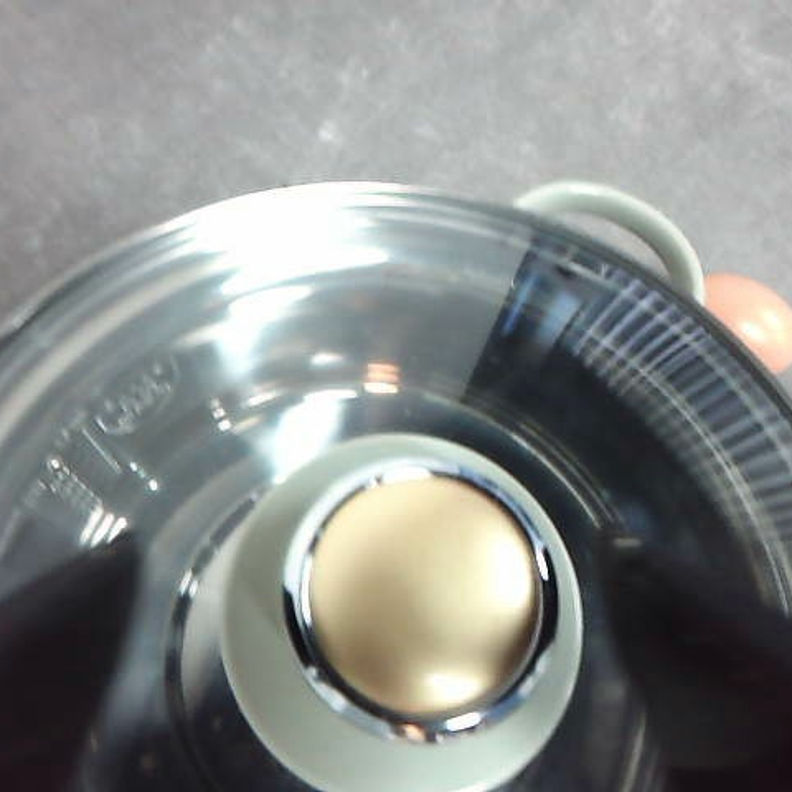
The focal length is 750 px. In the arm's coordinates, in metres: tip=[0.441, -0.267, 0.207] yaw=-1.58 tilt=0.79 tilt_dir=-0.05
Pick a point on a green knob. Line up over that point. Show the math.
Green knob: at (259, 634)
Where the gripper would land: (366, 548)
Error right in the image ≈ -0.020 m
Error up in the image ≈ -0.012 m
Image right, in the arm's axes = (cos(yaw), sin(yaw)) = (cos(-1.58), sin(-1.58)) = (-0.009, -1.000)
Image up, in the arm's axes = (-sin(yaw), cos(yaw)) = (1.000, -0.009)
Move = error right * image right + error up * image up = -0.020 * (-0.009, -1.000) + (-0.012) * (1.000, -0.009) = (-0.012, 0.020) m
Target = tip + move = (0.441, -0.267) + (-0.012, 0.020) = (0.429, -0.247) m
Distance to move = sqrt((-0.012)^2 + 0.020^2) = 0.023 m
Lined up before the move (within 0.02 m)? 0.023 >= 0.02, so no
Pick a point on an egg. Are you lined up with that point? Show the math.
Egg: at (754, 315)
Where the gripper would land: (366, 548)
Error right in the image ≈ 0.176 m
Error up in the image ≈ 0.140 m
Image right, in the arm's axes = (cos(yaw), sin(yaw)) = (cos(-1.58), sin(-1.58)) = (-0.009, -1.000)
Image up, in the arm's axes = (-sin(yaw), cos(yaw)) = (1.000, -0.009)
Move = error right * image right + error up * image up = 0.176 * (-0.009, -1.000) + 0.140 * (1.000, -0.009) = (0.138, -0.177) m
Target = tip + move = (0.441, -0.267) + (0.138, -0.177) = (0.579, -0.444) m
Distance to move = sqrt(0.138^2 + (-0.177)^2) = 0.224 m
Lined up (within 0.02 m)? 0.224 >= 0.02, so no
